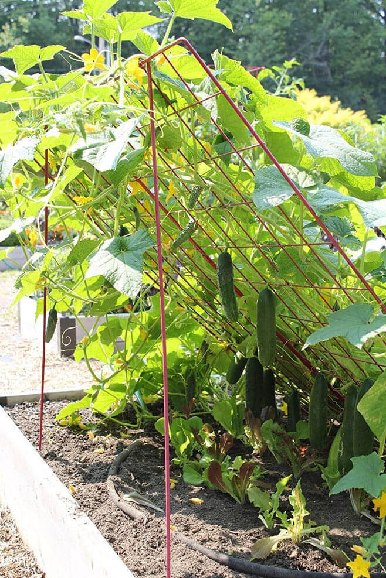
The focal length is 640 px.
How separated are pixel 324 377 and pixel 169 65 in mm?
970

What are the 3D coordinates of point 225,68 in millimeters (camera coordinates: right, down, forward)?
(78, -527, 1537)

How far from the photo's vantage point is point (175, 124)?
1563 millimetres

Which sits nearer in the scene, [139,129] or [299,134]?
[299,134]

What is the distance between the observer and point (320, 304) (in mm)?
1850

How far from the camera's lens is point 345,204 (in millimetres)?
1710

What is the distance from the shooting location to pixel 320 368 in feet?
6.60

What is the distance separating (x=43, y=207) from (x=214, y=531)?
3.26 feet

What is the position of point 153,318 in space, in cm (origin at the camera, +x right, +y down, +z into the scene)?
(-15, 11, 238)

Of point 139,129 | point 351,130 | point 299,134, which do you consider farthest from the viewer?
point 351,130

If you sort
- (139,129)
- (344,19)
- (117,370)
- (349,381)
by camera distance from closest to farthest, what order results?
1. (139,129)
2. (349,381)
3. (117,370)
4. (344,19)

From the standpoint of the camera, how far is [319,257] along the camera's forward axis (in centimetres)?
153

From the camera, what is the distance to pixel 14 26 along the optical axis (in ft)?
100

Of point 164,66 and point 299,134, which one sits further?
point 164,66

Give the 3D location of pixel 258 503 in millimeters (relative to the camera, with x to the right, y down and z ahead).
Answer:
(183, 600, 1805)

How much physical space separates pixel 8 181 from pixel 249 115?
3.10 ft

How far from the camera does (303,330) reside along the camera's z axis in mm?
2105

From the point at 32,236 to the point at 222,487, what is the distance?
1105 mm

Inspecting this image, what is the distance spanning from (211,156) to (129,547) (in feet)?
3.49

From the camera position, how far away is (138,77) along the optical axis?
1494mm

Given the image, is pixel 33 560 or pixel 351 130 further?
pixel 351 130

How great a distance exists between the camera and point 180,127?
153 cm

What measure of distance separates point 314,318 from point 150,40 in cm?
88
